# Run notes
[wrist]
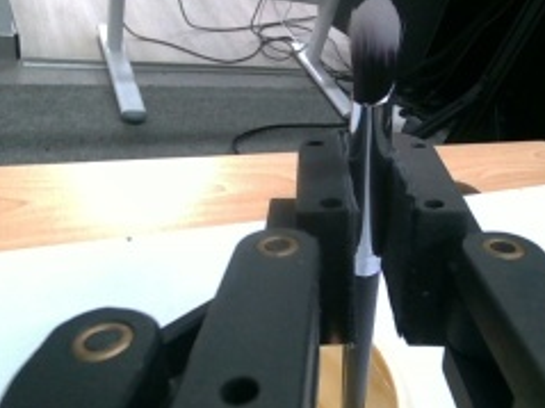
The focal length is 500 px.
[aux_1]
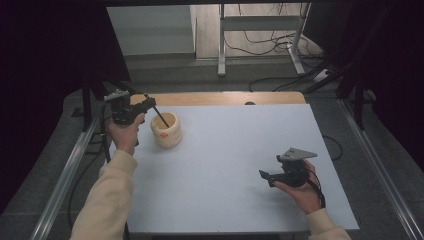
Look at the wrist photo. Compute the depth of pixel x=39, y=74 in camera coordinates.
1.52 metres
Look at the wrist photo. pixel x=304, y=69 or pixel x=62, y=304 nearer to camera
pixel x=62, y=304
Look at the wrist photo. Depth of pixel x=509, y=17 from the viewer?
1.47 metres
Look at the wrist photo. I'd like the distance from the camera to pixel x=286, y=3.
2.38 metres
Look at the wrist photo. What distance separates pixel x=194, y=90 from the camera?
1.69 metres
